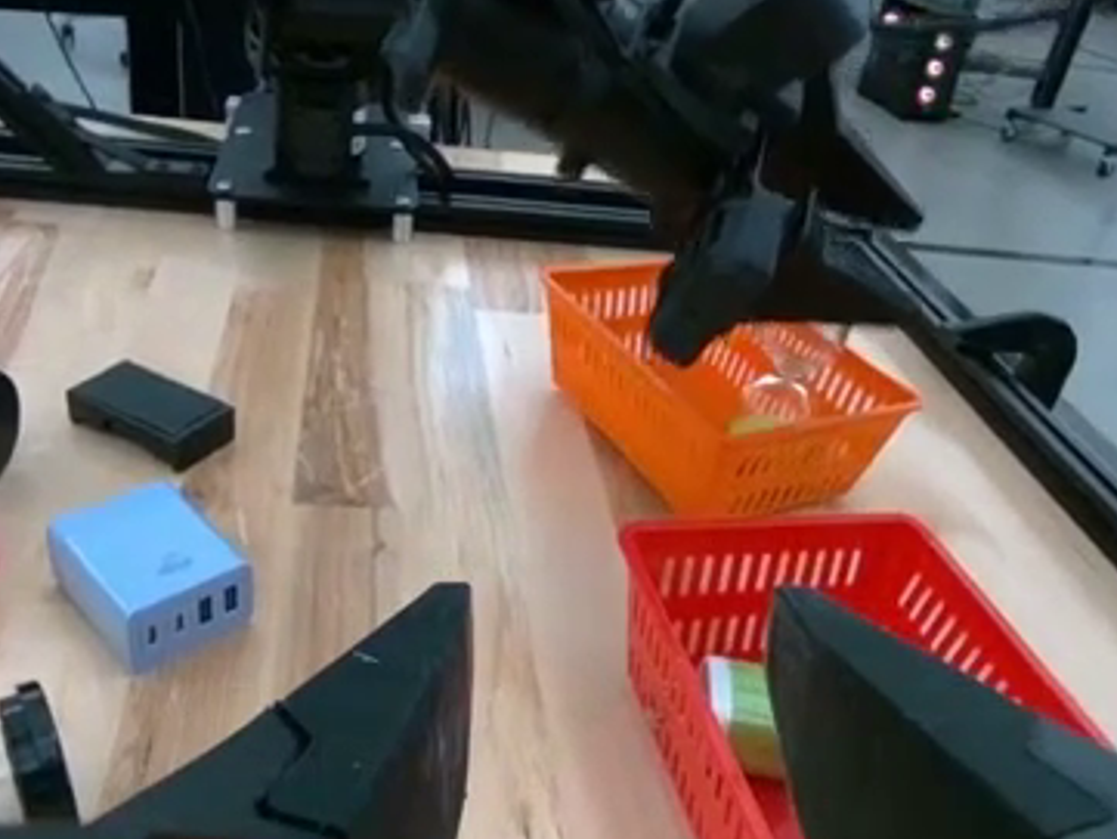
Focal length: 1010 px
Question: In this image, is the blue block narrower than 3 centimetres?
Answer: nope

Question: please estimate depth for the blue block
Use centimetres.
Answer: 31.9 centimetres

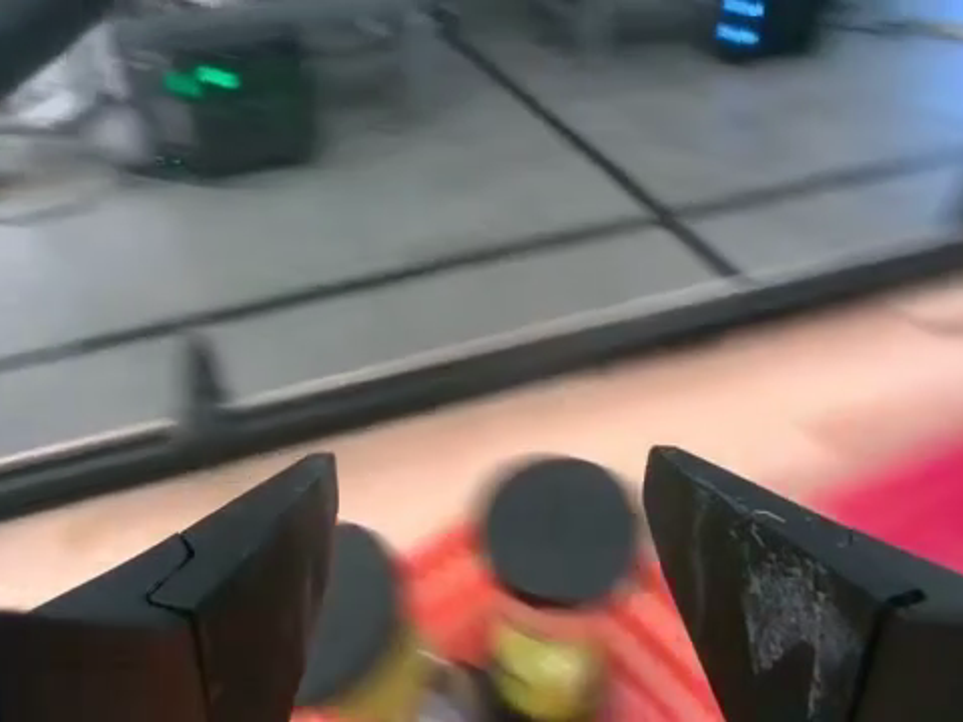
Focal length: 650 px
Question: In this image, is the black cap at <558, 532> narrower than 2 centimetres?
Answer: nope

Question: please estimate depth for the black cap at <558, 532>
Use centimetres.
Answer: 16.9 centimetres

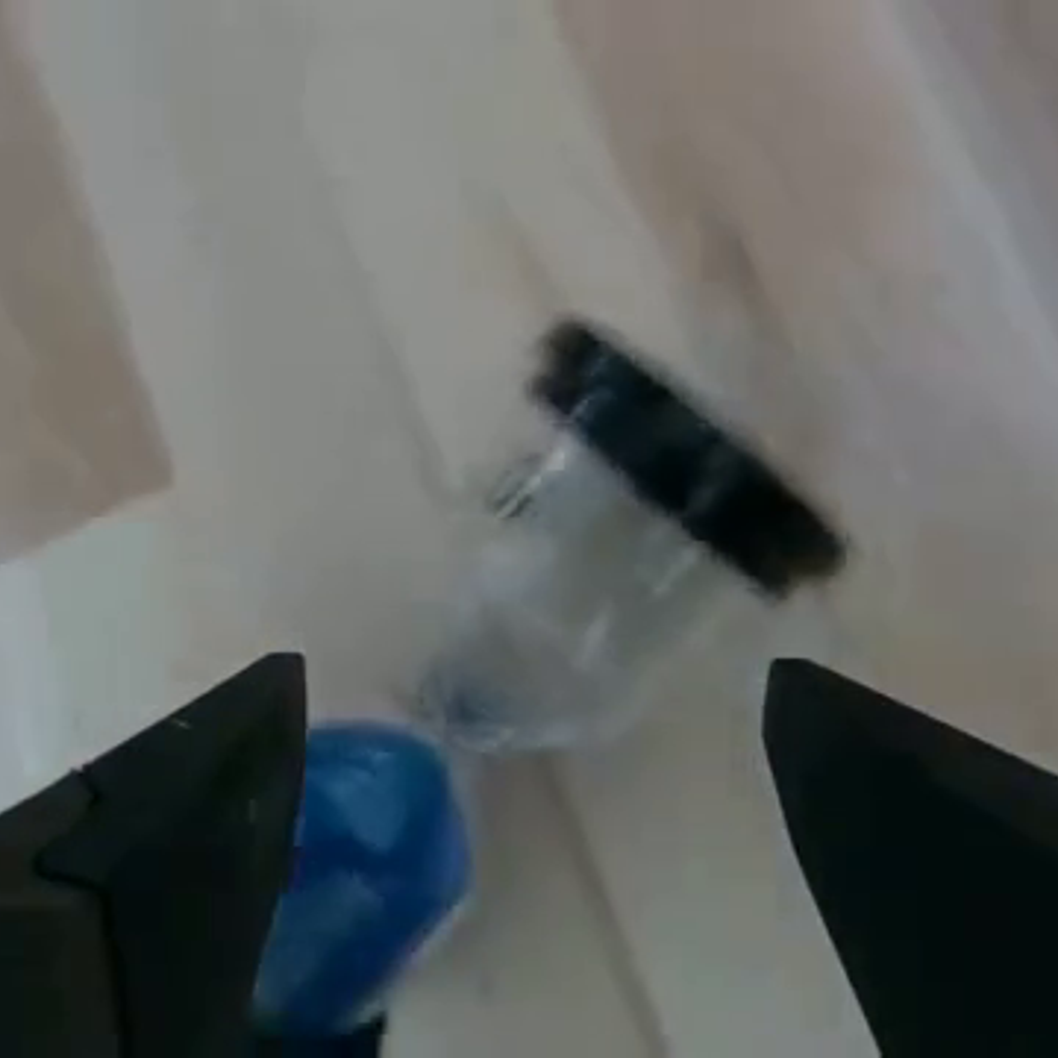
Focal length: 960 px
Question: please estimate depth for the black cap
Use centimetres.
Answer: 9.9 centimetres

